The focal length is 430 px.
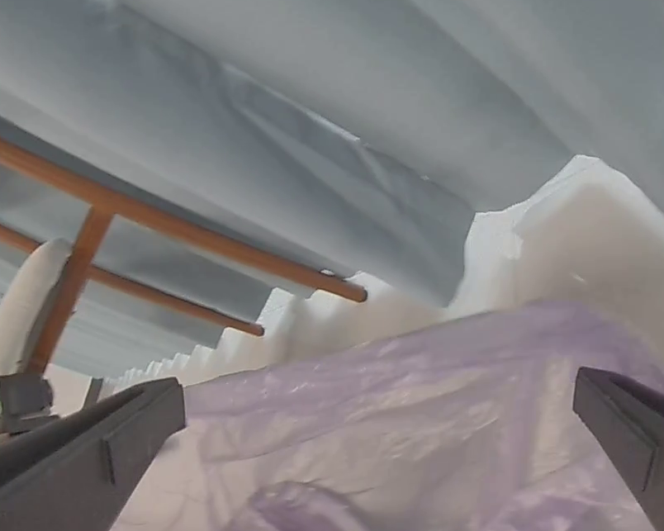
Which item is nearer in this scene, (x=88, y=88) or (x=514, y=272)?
(x=88, y=88)

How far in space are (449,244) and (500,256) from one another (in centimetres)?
7.8

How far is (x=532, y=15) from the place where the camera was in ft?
0.486

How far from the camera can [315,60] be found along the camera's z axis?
0.898 ft

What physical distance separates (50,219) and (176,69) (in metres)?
0.510

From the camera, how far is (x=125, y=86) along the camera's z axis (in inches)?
10.31

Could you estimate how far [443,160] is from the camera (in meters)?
0.348

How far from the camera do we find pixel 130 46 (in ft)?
0.851

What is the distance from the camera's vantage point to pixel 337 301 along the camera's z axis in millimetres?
710

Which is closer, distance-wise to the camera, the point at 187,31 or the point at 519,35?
the point at 519,35

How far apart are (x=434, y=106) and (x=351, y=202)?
105mm

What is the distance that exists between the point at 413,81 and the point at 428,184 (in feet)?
0.392

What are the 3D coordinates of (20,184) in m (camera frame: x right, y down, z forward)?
(-0.489, -0.103, 0.586)

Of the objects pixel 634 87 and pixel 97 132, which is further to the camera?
pixel 97 132

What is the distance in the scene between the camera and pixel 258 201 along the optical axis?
32.4 cm

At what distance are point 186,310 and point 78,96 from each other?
2.017ft

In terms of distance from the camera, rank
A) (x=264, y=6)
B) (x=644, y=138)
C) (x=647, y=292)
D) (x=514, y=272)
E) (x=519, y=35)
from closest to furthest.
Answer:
(x=519, y=35) < (x=644, y=138) < (x=264, y=6) < (x=647, y=292) < (x=514, y=272)

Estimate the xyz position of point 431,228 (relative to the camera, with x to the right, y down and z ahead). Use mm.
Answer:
(93, -33, 394)

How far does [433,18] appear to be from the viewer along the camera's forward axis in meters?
0.256

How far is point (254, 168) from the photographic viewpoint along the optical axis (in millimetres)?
312

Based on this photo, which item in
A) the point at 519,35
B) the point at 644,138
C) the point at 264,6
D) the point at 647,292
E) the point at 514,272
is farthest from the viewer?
the point at 514,272

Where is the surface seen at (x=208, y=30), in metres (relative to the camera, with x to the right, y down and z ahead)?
(-0.088, -0.154, 0.256)

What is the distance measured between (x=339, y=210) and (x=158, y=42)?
19.0 cm
